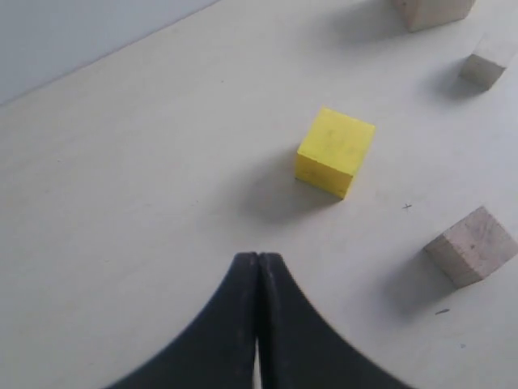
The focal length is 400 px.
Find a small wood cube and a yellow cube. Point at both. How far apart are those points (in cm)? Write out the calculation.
Small wood cube: at (472, 249), depth ≈ 35.2 cm
Yellow cube: at (332, 153), depth ≈ 38.6 cm
Difference across the image ≈ 14.4 cm
Depth difference = 38.6 - 35.2 = 3.4 cm
Straight-line distance = √(difference across the image² + depth difference²) = √(14.4² + 3.4²) = 14.8 cm
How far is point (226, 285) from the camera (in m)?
0.094
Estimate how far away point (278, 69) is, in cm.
50.8
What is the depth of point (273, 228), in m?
0.419
